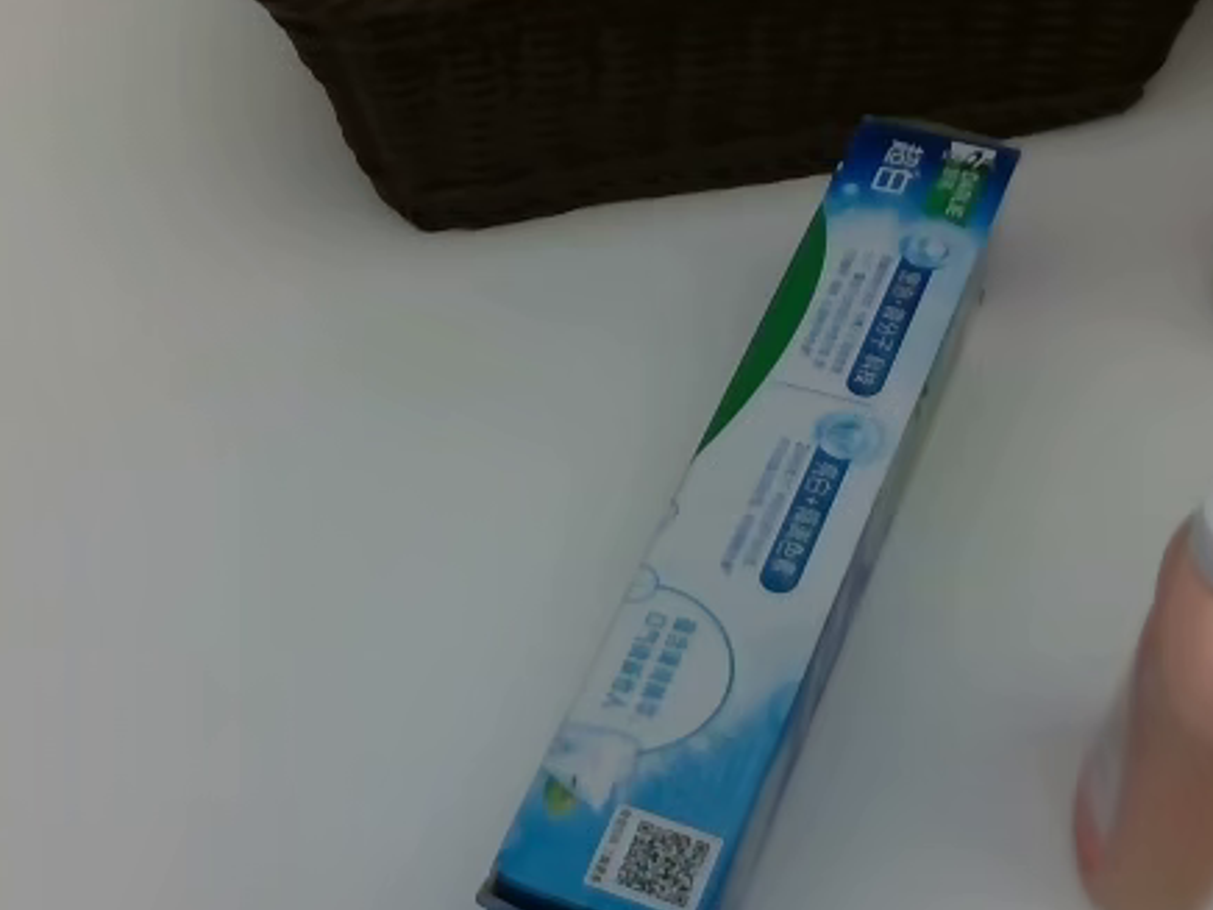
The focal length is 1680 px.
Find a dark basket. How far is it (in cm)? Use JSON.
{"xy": [516, 76], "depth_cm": 44.8}
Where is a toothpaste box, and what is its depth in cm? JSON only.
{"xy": [638, 833], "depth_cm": 31.7}
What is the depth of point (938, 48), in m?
0.472
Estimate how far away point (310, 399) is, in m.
0.463
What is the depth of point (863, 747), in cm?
39.2
